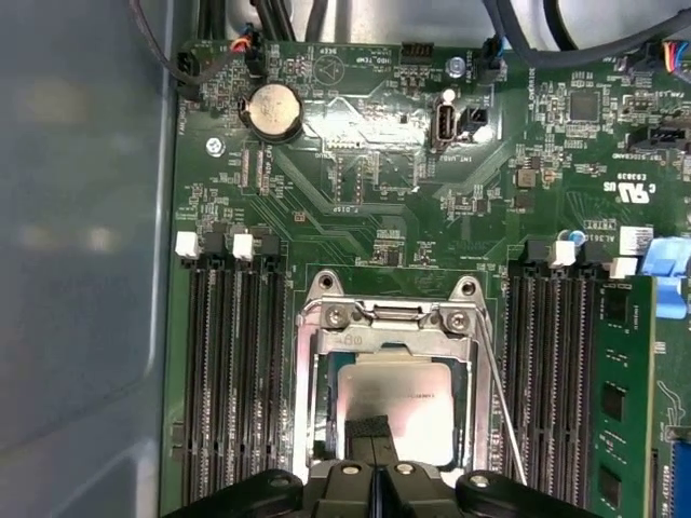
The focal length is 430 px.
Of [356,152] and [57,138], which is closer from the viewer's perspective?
[57,138]

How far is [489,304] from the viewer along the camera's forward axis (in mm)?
167

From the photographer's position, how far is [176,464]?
167 millimetres

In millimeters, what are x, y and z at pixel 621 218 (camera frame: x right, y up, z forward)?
(110, 18, 168)

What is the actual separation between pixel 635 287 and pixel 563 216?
0.128ft

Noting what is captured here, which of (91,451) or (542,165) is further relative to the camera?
(542,165)

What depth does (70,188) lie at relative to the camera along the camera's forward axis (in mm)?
113

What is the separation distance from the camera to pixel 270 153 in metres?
0.170

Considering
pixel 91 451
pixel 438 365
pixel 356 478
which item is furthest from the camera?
pixel 438 365

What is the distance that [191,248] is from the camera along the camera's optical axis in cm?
15.2

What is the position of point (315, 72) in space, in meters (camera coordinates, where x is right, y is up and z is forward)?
(-0.011, 0.076, 0.171)

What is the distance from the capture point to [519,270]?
16.3 centimetres

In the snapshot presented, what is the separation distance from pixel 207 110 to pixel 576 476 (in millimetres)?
203

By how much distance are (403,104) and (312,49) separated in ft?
0.140

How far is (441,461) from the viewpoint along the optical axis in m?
0.158

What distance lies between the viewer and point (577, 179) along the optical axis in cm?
16.9

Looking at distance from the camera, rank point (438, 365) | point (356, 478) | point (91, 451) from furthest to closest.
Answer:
point (438, 365) > point (91, 451) > point (356, 478)

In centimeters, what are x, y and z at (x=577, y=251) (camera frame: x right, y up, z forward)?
(8.5, 0.4, 15.4)

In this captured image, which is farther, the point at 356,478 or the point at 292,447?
the point at 292,447

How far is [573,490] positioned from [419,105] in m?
0.161

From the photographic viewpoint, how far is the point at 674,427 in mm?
167

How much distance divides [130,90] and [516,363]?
170mm

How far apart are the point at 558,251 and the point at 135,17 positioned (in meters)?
0.161
